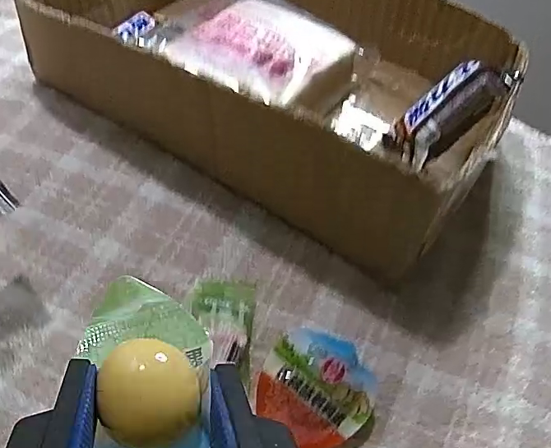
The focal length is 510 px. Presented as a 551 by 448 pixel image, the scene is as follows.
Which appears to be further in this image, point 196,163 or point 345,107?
point 345,107

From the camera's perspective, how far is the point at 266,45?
25.9cm

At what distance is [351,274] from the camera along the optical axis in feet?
0.720

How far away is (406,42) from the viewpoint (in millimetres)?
309

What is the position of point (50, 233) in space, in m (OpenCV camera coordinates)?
(-0.101, 0.004, 0.213)

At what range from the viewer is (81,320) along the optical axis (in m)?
0.187

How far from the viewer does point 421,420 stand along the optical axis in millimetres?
179

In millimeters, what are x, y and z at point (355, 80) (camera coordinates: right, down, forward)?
(52, -86, 300)

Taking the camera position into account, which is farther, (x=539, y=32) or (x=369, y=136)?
(x=539, y=32)

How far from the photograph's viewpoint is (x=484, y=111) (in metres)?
0.233

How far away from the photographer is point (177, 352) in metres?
0.115

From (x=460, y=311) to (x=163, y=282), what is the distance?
5.15 inches

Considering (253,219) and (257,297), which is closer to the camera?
(257,297)

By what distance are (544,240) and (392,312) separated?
109 mm

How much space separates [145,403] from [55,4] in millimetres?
265

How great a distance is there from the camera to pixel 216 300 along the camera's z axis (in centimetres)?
19.8

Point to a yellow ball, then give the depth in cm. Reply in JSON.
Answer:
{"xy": [146, 394], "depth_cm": 10.5}

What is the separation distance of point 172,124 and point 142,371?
0.150 m
